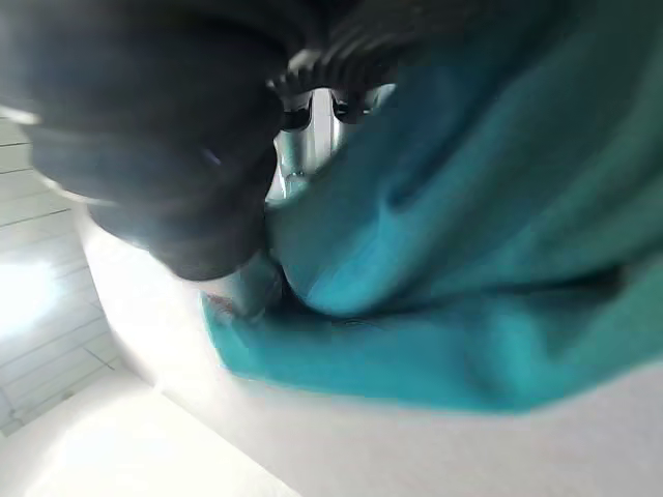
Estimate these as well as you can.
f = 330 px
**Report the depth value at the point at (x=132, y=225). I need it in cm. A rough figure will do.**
Approximately 6 cm.

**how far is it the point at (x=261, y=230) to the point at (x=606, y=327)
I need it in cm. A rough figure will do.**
Approximately 9 cm.

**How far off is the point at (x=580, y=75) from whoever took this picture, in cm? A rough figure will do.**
Approximately 7 cm.

